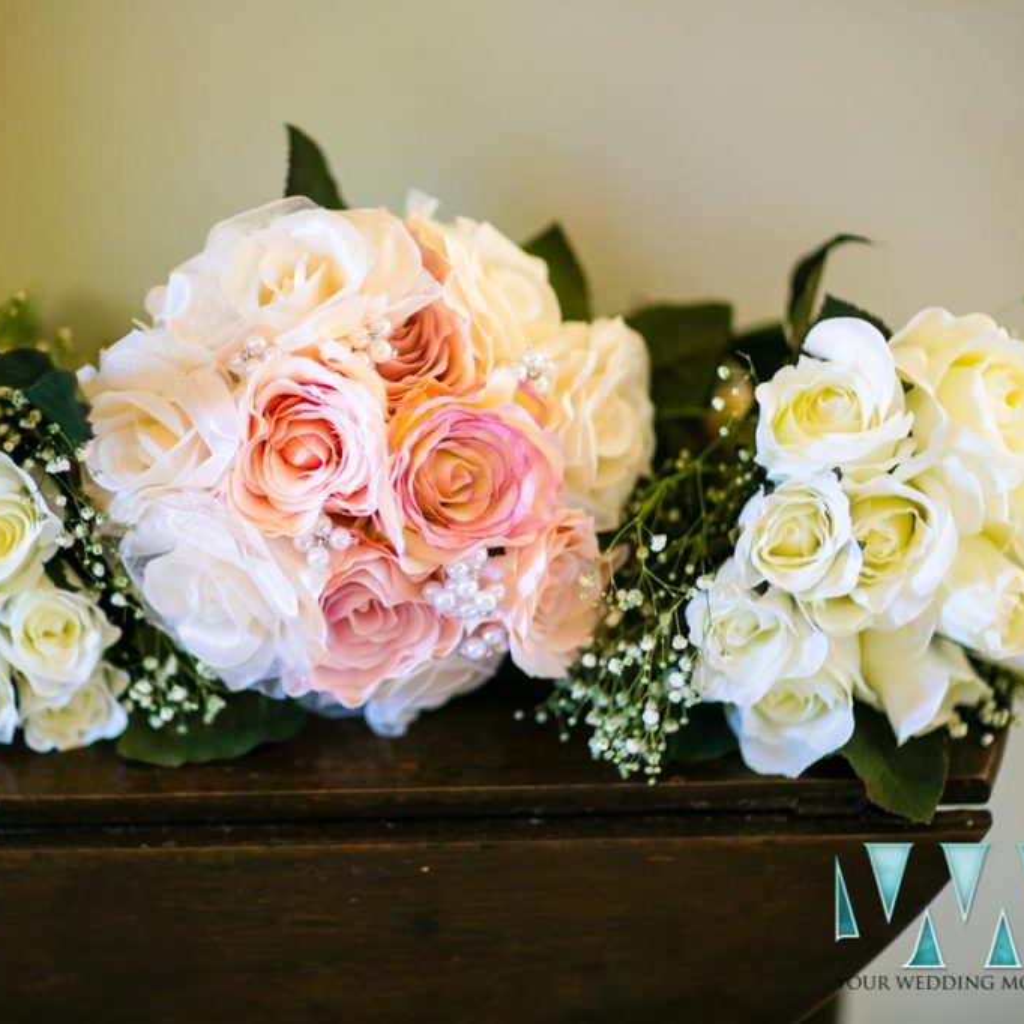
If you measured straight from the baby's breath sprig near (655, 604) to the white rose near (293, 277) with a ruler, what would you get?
around 182 millimeters

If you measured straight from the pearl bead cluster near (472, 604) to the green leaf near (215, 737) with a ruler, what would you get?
around 114 millimeters

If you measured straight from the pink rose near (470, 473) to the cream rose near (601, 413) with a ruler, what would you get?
around 81 millimeters

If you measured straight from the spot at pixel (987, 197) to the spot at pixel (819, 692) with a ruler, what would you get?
around 273 millimeters

